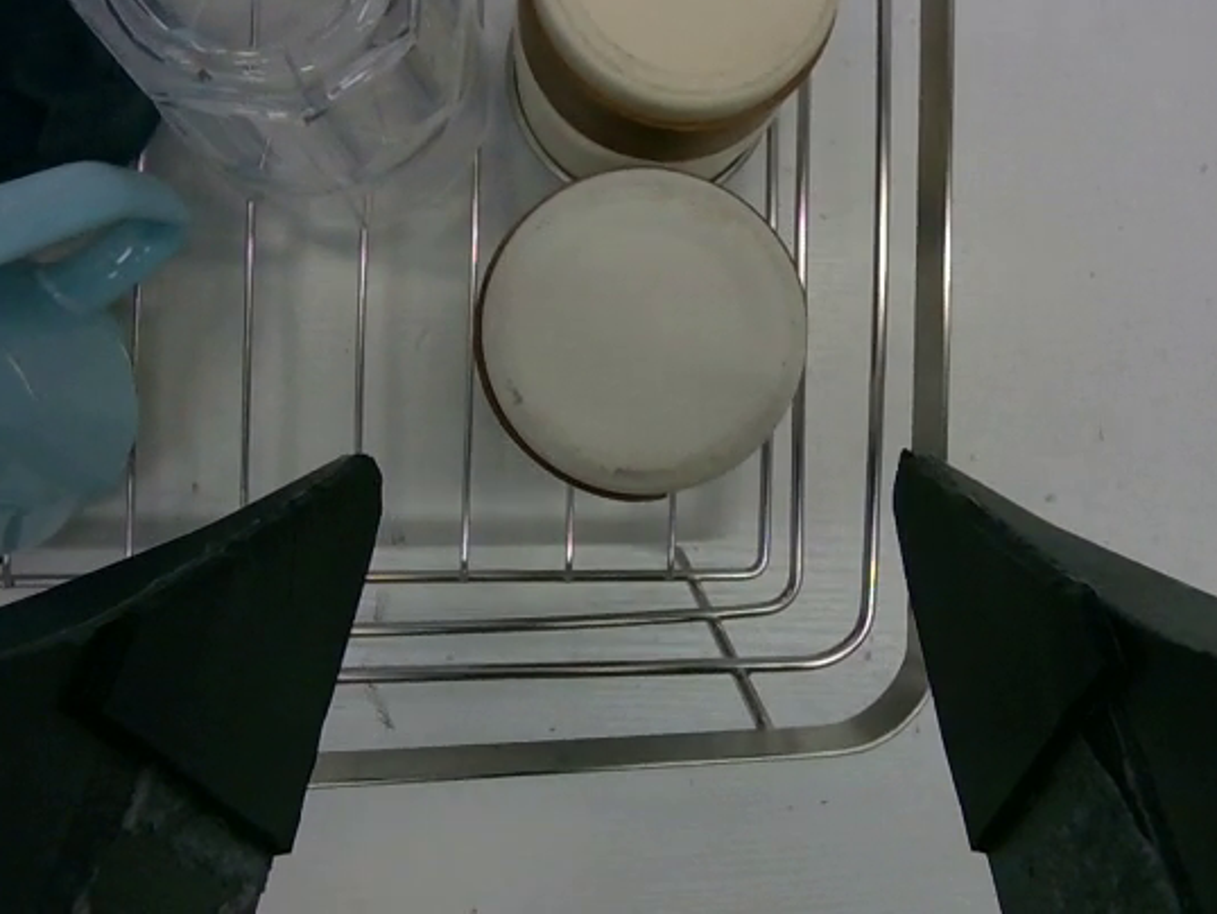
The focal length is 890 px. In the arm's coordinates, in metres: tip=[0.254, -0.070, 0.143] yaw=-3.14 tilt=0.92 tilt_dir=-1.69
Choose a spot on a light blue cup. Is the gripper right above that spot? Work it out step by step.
Light blue cup: at (37, 383)
Spot straight below the gripper: (611, 511)
Offset right in the image ~ -0.128 m
Offset up in the image ~ 0.026 m
Image right, in the arm's axes = (cos(yaw), sin(yaw)) = (cos(-3.14), sin(-3.14)) = (-1.000, -0.002)
Image up, in the arm's axes = (-sin(yaw), cos(yaw)) = (0.002, -1.000)
Move = offset right * image right + offset up * image up = -0.128 * (-1.000, -0.002) + 0.026 * (0.002, -1.000) = (0.128, -0.026) m
Goal = tip + move = (0.254, -0.070) + (0.128, -0.026) = (0.382, -0.096) m
Length of the move = sqrt(0.128**2 + (-0.026)**2) = 0.131 m
Lined up (within 0.02 m)? 0.131 >= 0.02, so no
